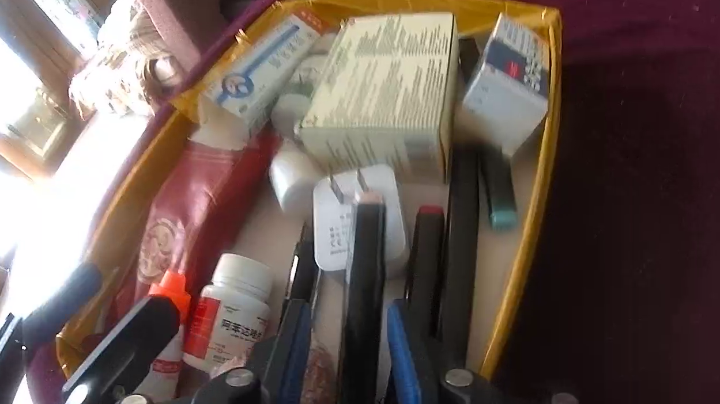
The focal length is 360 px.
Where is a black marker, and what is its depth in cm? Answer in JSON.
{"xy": [358, 362], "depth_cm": 11.4}
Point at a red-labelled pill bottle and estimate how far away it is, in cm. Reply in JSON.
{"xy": [229, 311], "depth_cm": 14.8}
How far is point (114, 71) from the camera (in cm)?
146.6
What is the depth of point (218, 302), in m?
0.15
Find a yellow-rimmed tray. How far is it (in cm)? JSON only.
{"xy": [544, 166], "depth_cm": 12.6}
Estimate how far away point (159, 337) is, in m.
0.11
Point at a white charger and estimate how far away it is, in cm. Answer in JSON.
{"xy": [354, 219], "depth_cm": 13.5}
